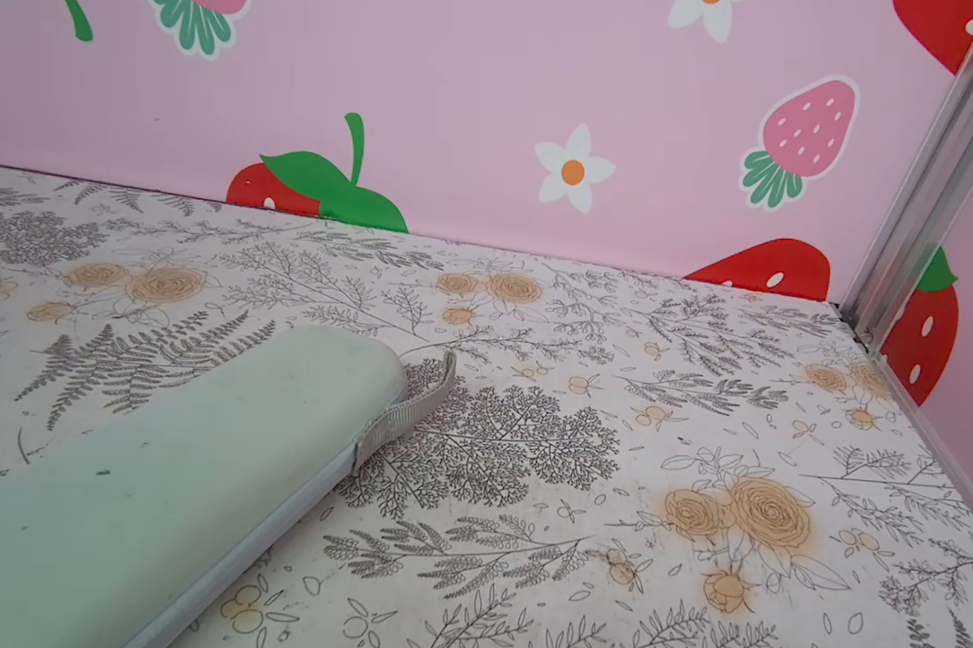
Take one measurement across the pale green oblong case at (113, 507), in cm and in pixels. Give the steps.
Real size ≈ 7.2 cm
Endpoints: (77, 439), (180, 629)
Apparent size = sqrt((180 - 77)^2 + (629 - 439)^2) = 216 px
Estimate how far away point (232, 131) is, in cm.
43.7
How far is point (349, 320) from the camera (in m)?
0.341
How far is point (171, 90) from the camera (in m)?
0.421
